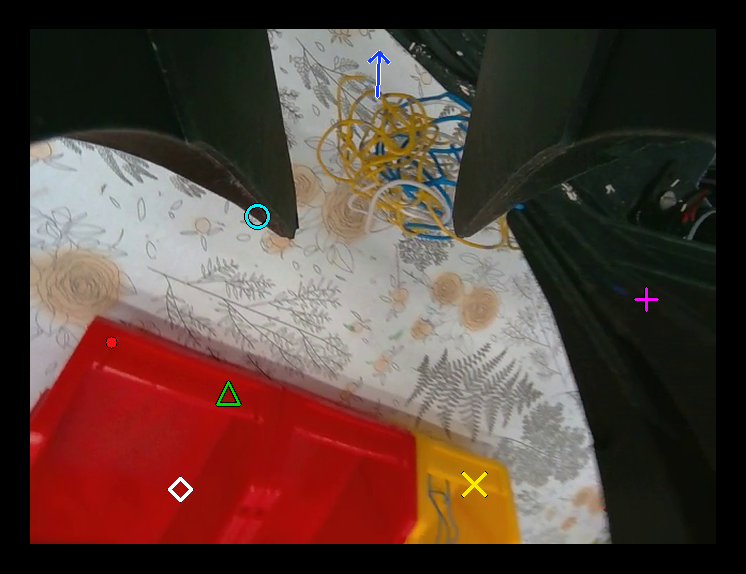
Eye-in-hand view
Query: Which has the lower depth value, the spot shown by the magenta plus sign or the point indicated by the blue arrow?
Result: spot shown by the magenta plus sign
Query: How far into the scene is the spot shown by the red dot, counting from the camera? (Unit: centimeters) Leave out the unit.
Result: 22.7
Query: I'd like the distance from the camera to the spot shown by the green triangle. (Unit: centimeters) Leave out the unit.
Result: 25.7
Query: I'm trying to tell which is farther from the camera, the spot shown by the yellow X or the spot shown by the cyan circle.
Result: spot shown by the yellow X
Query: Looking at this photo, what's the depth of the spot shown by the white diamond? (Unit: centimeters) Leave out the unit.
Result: 30.6
